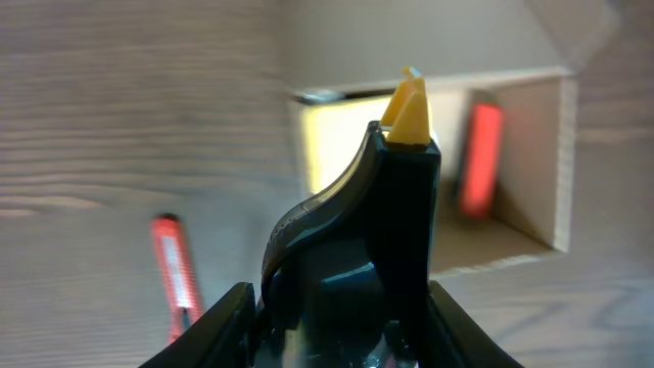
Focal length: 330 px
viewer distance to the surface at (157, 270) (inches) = 13.2
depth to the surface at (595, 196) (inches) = 14.1
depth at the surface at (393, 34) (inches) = 12.1
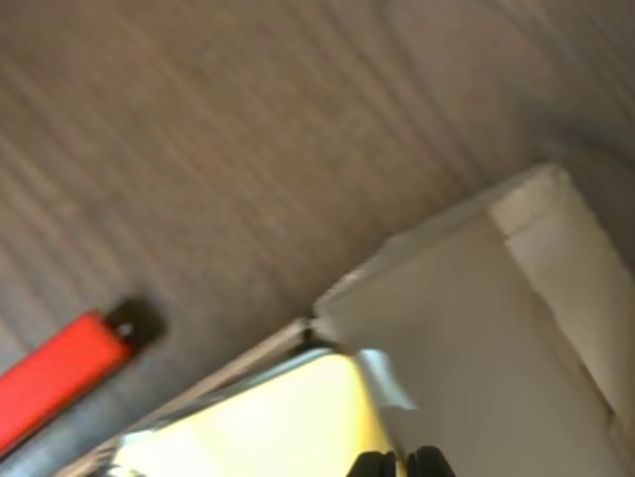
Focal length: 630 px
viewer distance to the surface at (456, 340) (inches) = 8.5
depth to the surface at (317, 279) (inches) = 11.1
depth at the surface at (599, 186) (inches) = 11.9
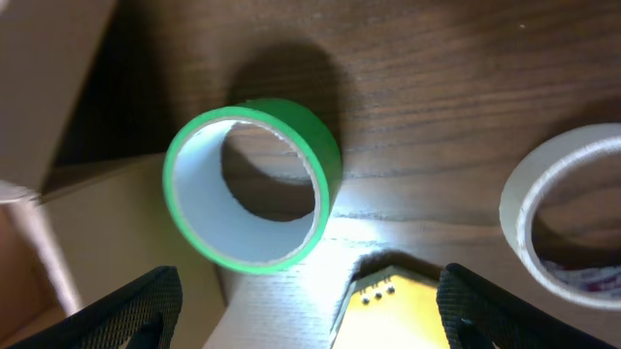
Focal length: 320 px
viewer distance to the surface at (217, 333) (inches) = 10.3
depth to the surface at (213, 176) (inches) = 8.0
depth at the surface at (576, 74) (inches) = 6.0
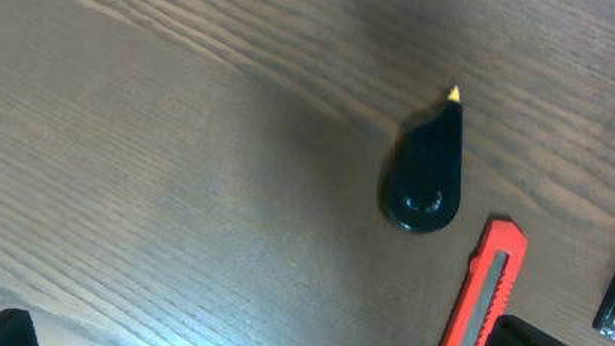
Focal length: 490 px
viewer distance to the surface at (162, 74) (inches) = 12.6
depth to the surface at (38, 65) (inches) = 12.4
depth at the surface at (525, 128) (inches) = 13.0
